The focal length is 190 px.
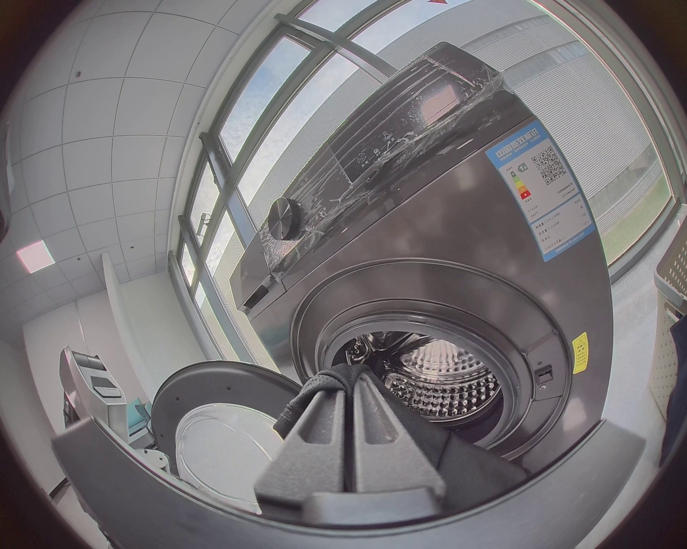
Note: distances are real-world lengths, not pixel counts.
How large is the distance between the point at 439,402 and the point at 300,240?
490mm

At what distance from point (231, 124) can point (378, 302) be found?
2323 millimetres

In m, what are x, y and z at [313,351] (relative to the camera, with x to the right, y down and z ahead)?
(-0.056, 0.146, 0.330)

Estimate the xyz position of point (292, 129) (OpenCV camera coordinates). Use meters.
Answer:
(-0.362, -1.029, 1.088)

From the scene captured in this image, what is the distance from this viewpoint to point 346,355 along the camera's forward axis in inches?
14.67

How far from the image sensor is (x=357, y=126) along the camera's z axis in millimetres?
167

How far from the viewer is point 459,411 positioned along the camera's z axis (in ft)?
0.99

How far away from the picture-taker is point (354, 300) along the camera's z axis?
0.25 metres

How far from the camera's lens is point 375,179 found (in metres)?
0.17

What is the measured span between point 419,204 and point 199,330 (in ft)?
13.18

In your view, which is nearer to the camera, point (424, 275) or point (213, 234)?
point (424, 275)

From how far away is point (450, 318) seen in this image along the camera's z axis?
186mm

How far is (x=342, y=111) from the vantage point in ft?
2.89

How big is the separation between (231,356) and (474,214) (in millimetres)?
3410

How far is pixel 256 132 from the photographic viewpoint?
1.22 meters

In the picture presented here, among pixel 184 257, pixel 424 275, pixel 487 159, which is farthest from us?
pixel 184 257

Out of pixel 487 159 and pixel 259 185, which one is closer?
pixel 487 159

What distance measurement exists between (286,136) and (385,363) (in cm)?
152.6

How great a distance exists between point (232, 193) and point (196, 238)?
1.47 metres

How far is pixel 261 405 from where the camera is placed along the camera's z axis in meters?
0.30

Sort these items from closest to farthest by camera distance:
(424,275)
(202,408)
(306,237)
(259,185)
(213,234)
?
(424,275) → (306,237) → (202,408) → (259,185) → (213,234)

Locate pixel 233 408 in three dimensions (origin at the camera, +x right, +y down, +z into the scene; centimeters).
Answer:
(-22.1, 27.0, 28.6)
